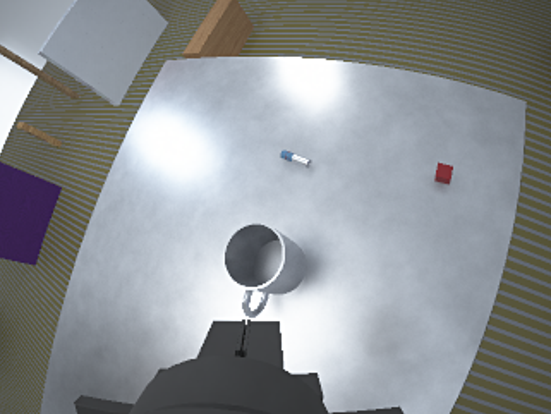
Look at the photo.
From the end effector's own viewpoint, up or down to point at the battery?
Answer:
up
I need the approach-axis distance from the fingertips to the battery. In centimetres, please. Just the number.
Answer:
36
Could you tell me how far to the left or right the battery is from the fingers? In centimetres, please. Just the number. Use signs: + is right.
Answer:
5
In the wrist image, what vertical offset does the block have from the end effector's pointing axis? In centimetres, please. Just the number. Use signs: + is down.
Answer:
-11
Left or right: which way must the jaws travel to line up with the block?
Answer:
right
